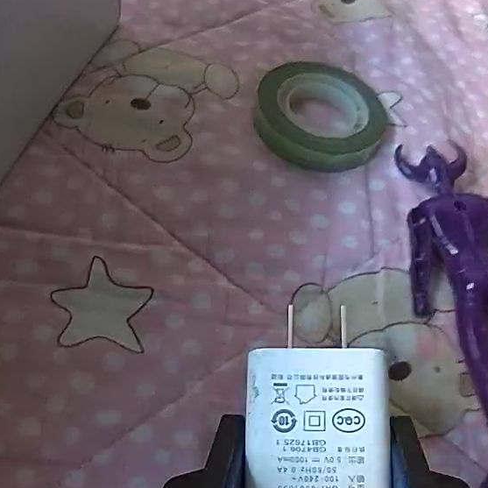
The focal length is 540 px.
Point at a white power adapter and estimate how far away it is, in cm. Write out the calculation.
Pixel: (316, 405)
Edge pixels: (245, 447), (389, 447)
Span in pixels = 389 − 245 = 144 px
True span ≈ 2.9 cm
Depth = focal length × true span / span in pixels = 540 × 2.9 / 144 = 10.9 cm
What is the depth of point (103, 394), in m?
0.13
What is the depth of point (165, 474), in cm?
12.4
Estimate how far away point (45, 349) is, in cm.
13.0
